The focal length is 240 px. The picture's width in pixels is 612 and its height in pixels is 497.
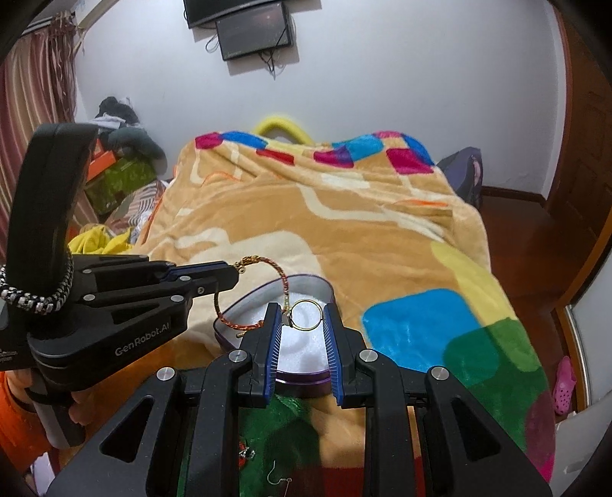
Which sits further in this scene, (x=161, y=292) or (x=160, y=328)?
(x=161, y=292)

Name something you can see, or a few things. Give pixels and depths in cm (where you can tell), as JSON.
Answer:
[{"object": "gold ring", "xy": [306, 314]}, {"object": "open heart-shaped tin", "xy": [244, 312], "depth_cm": 18.7}]

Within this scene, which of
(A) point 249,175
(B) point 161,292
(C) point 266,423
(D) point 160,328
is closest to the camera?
(D) point 160,328

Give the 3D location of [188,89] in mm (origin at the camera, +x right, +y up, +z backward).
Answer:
(-692, 1036, -1115)

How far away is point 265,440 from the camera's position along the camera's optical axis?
0.398ft

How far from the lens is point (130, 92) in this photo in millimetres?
1098

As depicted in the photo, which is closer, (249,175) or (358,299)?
(358,299)

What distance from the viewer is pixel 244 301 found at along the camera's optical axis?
18.9 cm

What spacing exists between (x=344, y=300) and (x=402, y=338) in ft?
0.214

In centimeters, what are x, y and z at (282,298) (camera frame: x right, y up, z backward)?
(-1.3, -3.9, -20.0)

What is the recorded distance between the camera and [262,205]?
326 mm

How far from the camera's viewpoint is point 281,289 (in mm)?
203

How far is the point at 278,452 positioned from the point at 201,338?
0.121 meters

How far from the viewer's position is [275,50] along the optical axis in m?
0.928

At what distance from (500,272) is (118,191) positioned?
85.30 inches

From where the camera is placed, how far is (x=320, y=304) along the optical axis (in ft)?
0.623

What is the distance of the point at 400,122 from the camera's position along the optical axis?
1.107 metres

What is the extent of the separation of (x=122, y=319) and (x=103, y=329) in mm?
17
